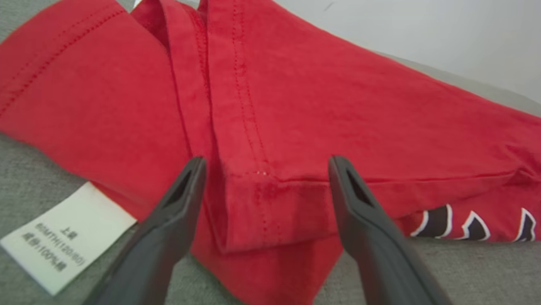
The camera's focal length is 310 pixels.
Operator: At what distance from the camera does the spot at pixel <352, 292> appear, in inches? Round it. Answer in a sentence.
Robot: I'd estimate 5 inches.
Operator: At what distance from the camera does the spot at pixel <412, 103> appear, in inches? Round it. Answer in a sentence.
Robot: I'd estimate 7 inches.
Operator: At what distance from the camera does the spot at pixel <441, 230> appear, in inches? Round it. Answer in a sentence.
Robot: I'd estimate 6 inches.
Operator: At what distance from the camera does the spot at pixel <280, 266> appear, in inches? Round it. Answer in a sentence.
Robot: I'd estimate 4 inches.
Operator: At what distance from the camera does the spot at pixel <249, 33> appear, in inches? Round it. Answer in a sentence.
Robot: I'd estimate 6 inches.
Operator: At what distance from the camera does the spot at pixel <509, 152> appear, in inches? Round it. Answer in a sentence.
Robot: I'd estimate 7 inches.
